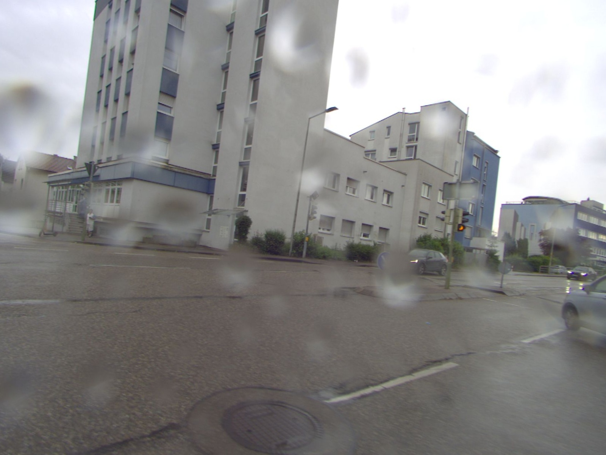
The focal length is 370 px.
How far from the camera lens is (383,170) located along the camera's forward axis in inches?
1316

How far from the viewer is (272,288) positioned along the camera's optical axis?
1010 cm

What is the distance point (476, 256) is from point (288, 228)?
2311cm

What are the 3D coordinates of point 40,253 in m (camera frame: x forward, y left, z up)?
(11.02, 7.90, -0.75)

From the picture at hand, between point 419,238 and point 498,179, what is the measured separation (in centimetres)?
2268

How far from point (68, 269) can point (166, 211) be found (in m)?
12.2

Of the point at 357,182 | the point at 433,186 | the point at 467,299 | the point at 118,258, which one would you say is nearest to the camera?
the point at 118,258

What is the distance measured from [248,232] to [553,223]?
259 feet

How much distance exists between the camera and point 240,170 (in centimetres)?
2420

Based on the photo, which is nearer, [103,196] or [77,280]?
[77,280]

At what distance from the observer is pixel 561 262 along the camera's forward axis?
63.0 m

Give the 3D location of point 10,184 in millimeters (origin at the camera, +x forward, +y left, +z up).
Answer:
(63035, 50244, 7111)

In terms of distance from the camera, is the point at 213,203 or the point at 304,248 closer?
the point at 304,248

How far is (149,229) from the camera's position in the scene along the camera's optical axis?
2397 centimetres

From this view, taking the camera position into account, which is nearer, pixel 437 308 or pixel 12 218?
pixel 437 308

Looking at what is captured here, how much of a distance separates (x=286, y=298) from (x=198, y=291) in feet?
6.67

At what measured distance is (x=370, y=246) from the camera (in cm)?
2662

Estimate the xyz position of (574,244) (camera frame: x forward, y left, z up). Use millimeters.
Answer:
(62182, -44361, -2666)

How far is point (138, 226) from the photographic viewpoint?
2323 centimetres

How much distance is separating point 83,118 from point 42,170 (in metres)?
23.5

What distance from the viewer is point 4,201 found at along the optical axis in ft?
188

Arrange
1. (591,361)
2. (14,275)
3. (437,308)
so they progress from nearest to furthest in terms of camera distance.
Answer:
(591,361) → (14,275) → (437,308)

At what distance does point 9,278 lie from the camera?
6.98 meters
